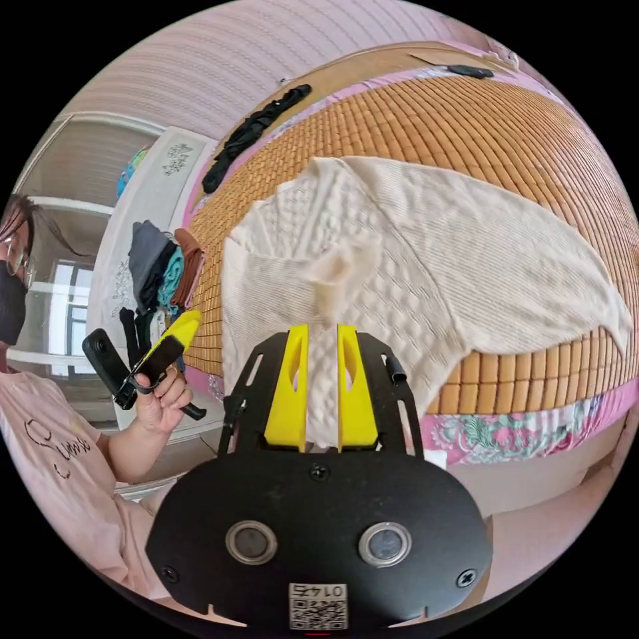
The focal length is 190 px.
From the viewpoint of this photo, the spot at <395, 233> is 9.0 in away.
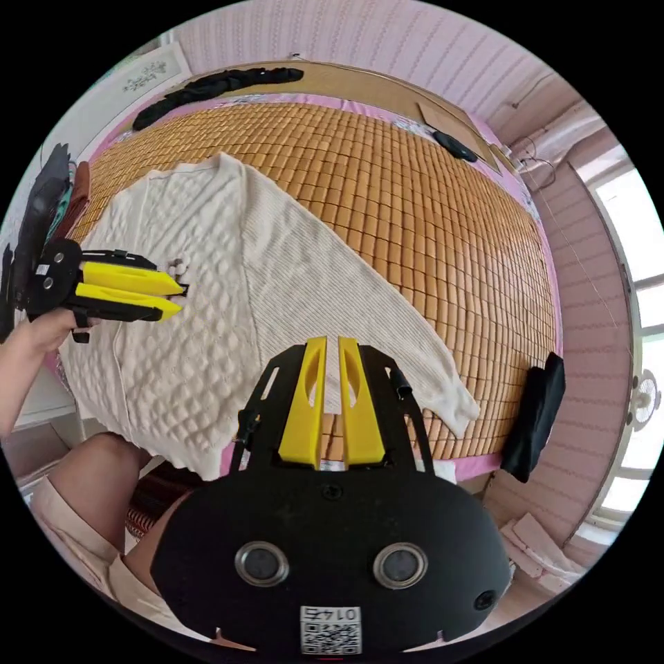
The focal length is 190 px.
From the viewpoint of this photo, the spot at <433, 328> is 11.0 in away.
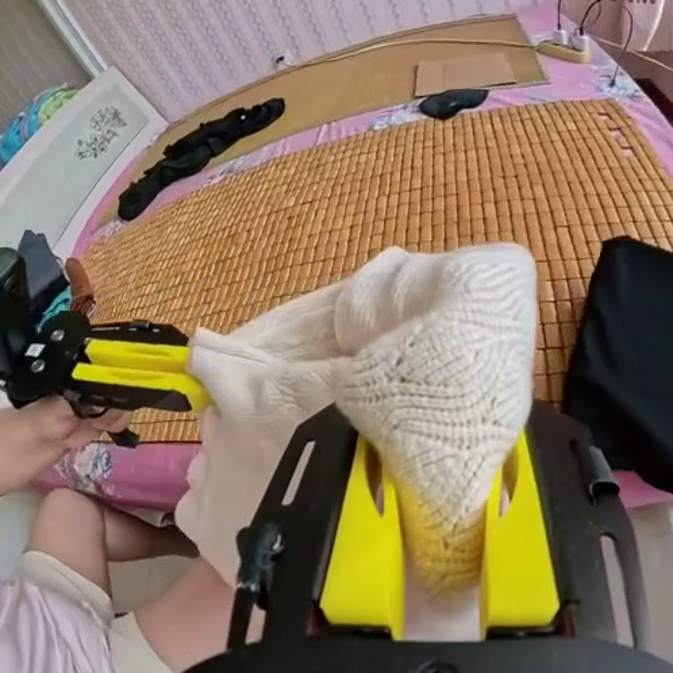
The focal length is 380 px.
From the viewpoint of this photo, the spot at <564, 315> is 17.2 in away.
